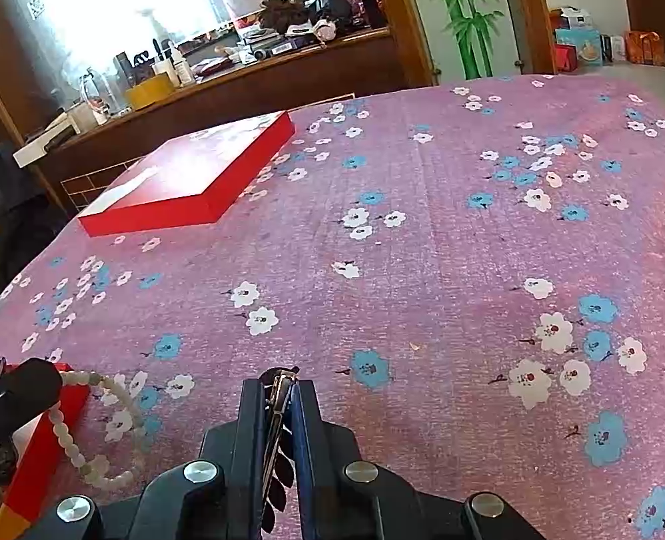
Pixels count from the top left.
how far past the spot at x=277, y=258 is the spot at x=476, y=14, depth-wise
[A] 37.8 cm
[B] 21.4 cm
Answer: [A] 37.8 cm
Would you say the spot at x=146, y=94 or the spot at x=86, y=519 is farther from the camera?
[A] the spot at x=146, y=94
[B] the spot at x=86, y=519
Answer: [A] the spot at x=146, y=94
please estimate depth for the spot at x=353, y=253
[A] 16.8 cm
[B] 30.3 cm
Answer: [B] 30.3 cm
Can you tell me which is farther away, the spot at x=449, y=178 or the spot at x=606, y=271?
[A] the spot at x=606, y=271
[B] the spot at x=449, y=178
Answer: [B] the spot at x=449, y=178
